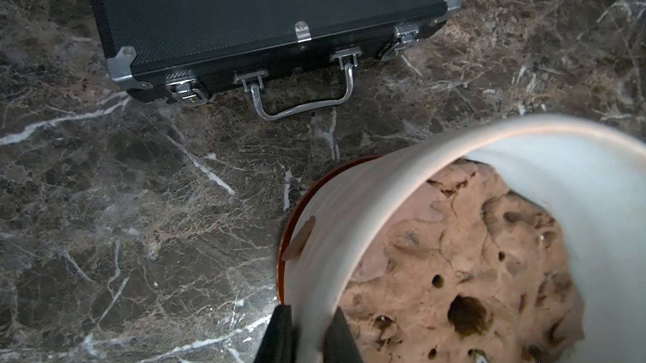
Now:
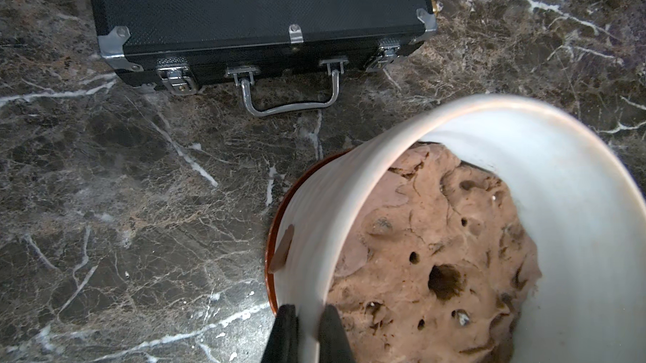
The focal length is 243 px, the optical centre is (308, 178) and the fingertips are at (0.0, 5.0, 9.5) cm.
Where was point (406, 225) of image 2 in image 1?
[435, 245]
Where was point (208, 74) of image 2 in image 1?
[217, 83]
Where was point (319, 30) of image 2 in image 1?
[327, 24]
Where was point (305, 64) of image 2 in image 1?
[315, 60]
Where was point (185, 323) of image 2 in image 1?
[213, 328]
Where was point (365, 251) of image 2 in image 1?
[385, 261]
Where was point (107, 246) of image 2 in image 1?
[135, 258]
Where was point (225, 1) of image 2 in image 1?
[227, 6]
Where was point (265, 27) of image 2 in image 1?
[270, 28]
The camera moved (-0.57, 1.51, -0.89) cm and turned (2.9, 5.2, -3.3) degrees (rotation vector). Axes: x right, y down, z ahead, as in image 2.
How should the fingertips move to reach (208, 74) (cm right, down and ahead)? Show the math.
Match in image 1: (217, 83)
Lens distortion: small, but non-square pixels can throw off triangulation
Depth ≈ 23.0 cm
Right of the camera ≈ -9.4 cm
Down from the camera ≈ -9.2 cm
From the fingertips = (right, down, depth) - fingertips = (-9.4, -9.2, 23.0) - (0.0, 5.0, 9.5) = (-9.4, -14.2, 13.5) cm
Between the fingers? no
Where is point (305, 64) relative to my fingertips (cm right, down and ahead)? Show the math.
Match in image 1: (315, 60)
Lens distortion: small
Corrected for the turn = (315, 60) rotated by (-2.9, -5.2, 3.3) degrees = (299, 75)
Parallax in y = 75 - 64 = 11 px
Pixels from centre = 75 - 178 = -103 px
Depth = (focal length * move down - pixels from centre * move ahead) / parallax = (243 * 1.51 - (-103) * (-0.89)) / 11 = (366.93 - 91.67) / 11 = 275.26 / 11 = 25.0 cm
Right of the camera ≈ -0.3 cm
Down from the camera ≈ -11.1 cm
From the fingertips = (right, down, depth) - fingertips = (-0.3, -11.1, 25.0) - (0.0, 5.0, 9.5) = (-0.3, -16.1, 15.5) cm
Between the fingers? no
